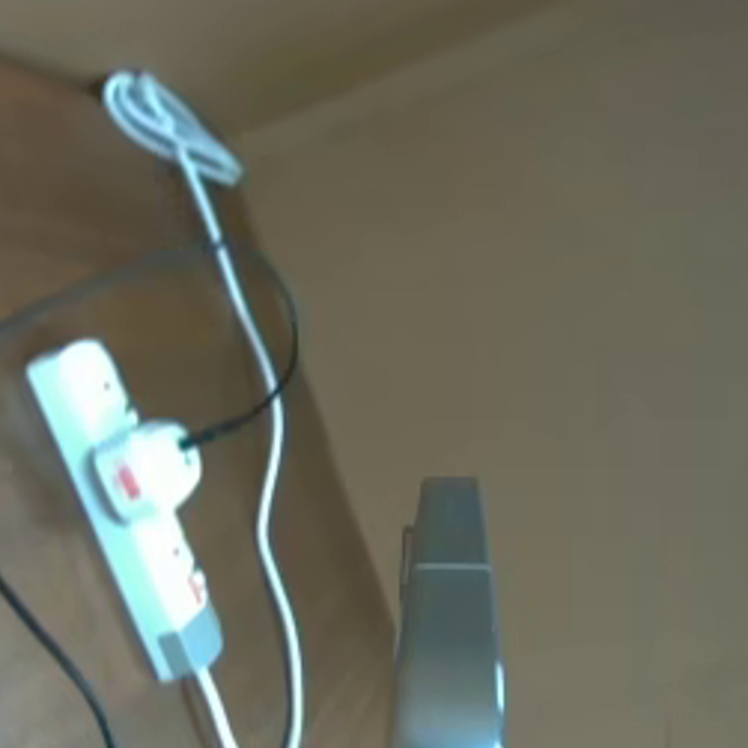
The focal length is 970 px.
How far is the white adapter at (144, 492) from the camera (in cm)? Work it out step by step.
Real span ≈ 20.1 cm
Edge pixels: (80, 340), (213, 656)
Apparent span = sqrt((213 - 80)^2 + (656 - 340)^2) = 343 px
Depth = focal length * real span / apparent span = 970 * 20.1 / 343 = 56.8 cm
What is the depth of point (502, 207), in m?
0.87
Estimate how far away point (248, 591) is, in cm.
70.8
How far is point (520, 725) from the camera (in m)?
1.00
